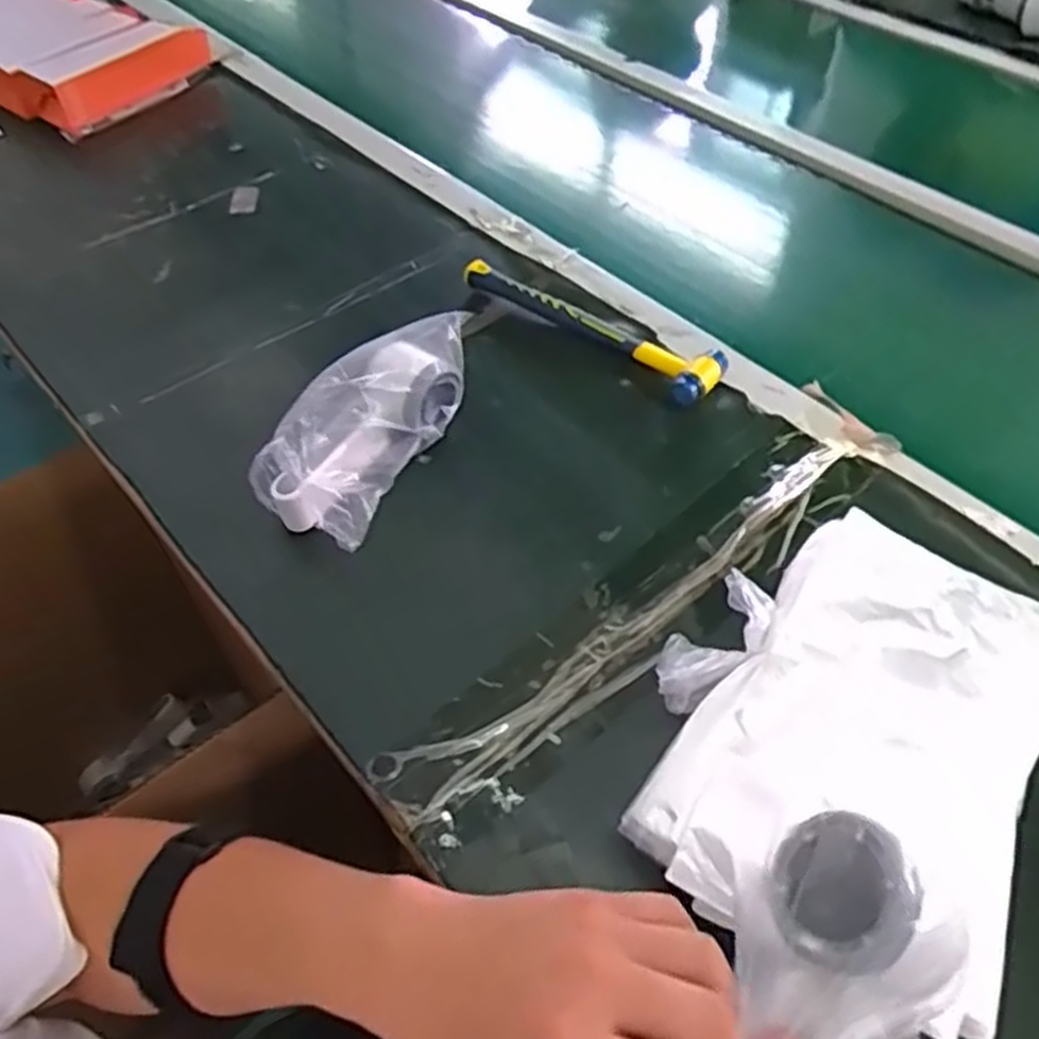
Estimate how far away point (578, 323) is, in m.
0.692
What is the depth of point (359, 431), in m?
0.564
